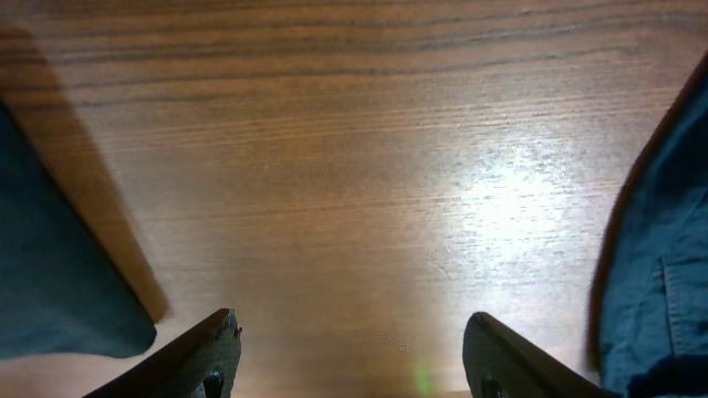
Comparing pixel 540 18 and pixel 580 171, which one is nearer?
pixel 540 18

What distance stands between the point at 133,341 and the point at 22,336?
0.069 m

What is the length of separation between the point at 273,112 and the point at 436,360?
0.756ft

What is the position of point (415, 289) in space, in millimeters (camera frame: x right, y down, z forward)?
(43, 62, 241)

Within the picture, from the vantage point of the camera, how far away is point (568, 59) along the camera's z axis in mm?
163

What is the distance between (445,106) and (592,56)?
0.225 feet

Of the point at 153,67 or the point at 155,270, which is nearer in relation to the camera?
the point at 153,67

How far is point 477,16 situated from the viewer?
0.503ft

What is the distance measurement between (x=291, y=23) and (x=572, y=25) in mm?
122

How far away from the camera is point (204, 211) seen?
0.673ft

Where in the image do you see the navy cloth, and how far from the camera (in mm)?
(664, 275), 217 mm

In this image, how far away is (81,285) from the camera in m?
0.218

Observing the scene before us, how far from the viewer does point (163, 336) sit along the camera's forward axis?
0.265 m

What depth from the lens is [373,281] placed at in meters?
0.237

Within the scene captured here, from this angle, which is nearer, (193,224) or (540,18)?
(540,18)

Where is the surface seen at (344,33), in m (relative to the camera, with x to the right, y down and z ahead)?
(-0.003, -0.072, 0.156)

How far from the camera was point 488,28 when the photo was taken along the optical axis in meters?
0.156

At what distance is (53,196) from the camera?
0.194m
